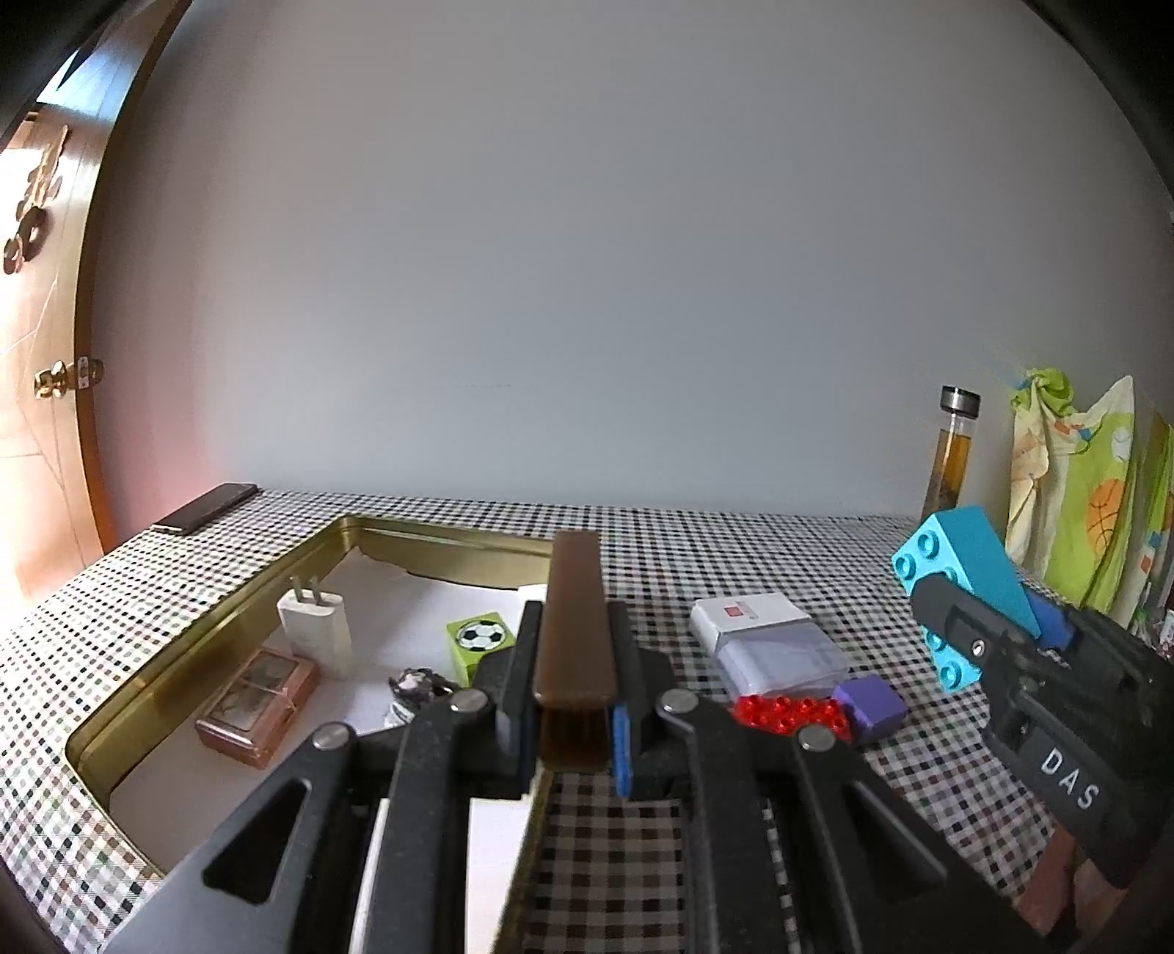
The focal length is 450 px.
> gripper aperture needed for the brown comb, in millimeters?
16 mm.
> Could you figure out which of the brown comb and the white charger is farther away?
The white charger.
